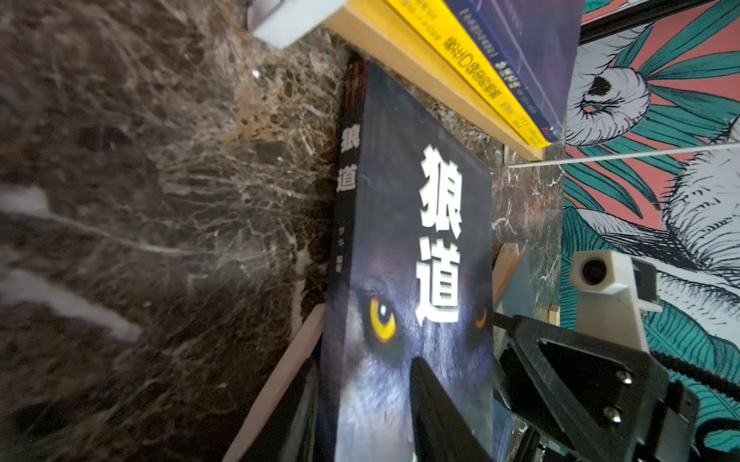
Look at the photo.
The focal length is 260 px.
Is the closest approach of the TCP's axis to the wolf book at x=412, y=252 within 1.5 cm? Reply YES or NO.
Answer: NO
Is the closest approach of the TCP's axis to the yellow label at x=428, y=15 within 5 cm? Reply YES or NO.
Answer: NO
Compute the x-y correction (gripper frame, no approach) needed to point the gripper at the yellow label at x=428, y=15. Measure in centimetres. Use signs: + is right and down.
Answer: [2.5, -10.8]
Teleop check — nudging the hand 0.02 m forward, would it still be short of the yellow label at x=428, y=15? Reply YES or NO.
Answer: YES
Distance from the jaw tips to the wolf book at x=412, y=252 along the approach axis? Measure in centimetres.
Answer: 4.9
